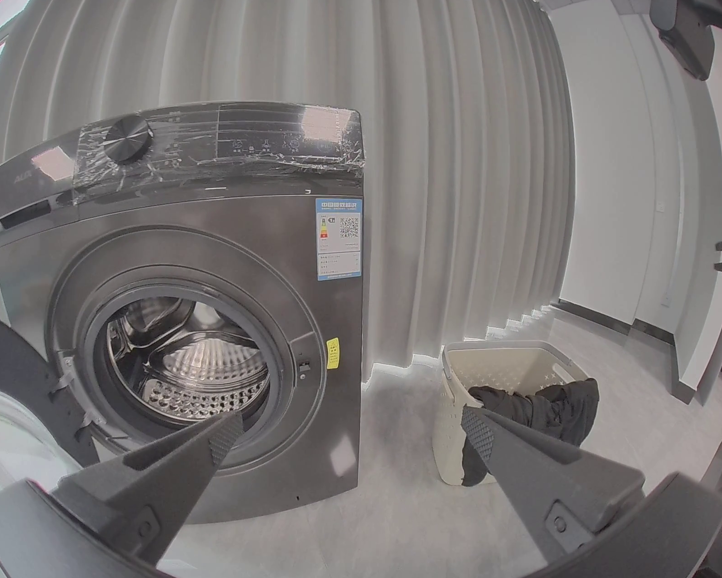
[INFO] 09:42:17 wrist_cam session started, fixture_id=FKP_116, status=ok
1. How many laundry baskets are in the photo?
There is one laundry basket.
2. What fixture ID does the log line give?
The fixture ID is FKP_116.
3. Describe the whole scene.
A dark grey front-loading washing machine stands on the left with its door open and its metal drum showing. To its right, a cream basket with black fabric hanging over its edge sits on a pale grey floor. A long pleated curtain hangs behind them, and two gripper fingers reach in from the bottom.
4. How far from the yellow sticker at (x=332, y=353) is the blue-and-white label at (x=338, y=238)? A rough figure will do.
175 mm or so.
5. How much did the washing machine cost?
Can't tell from the photo.
